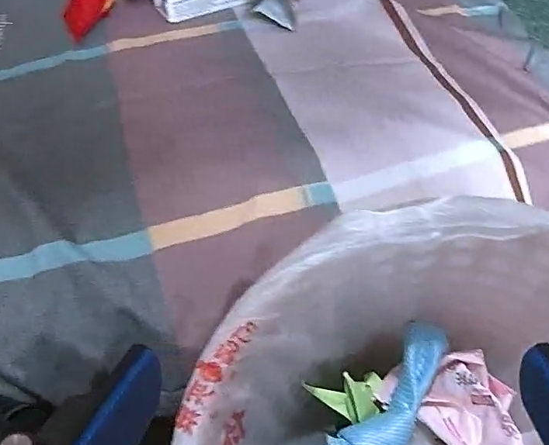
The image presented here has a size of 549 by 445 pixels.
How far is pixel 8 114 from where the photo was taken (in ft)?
1.076

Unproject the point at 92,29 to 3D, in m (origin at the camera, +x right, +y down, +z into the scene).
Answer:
(-0.175, -0.177, 0.398)

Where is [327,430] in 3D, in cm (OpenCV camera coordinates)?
(3.4, 14.9, 31.7)

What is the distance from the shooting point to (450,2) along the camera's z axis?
18.88 inches

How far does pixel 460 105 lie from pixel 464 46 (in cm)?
9.1

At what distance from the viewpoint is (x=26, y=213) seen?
0.277m

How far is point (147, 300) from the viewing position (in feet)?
0.857

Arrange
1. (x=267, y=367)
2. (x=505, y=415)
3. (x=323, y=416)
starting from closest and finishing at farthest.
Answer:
1. (x=267, y=367)
2. (x=505, y=415)
3. (x=323, y=416)

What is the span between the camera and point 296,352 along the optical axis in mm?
264

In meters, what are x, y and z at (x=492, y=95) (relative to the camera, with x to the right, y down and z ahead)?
(0.192, -0.115, 0.383)

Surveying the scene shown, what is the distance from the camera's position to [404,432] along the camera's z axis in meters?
0.283

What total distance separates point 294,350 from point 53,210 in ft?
0.563

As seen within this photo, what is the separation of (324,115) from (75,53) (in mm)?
226

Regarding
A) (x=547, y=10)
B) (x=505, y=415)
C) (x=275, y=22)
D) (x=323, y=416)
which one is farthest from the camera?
(x=547, y=10)

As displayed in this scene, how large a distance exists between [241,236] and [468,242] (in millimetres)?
130

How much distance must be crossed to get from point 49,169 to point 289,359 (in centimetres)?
20.0

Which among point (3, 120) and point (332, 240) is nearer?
point (332, 240)

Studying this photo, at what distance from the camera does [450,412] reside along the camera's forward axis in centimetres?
29.4

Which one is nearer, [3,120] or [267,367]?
[267,367]

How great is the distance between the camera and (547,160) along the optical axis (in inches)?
13.86

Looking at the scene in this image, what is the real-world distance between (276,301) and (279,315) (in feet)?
0.038

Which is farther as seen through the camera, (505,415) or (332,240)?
(505,415)

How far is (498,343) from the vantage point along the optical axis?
310 millimetres
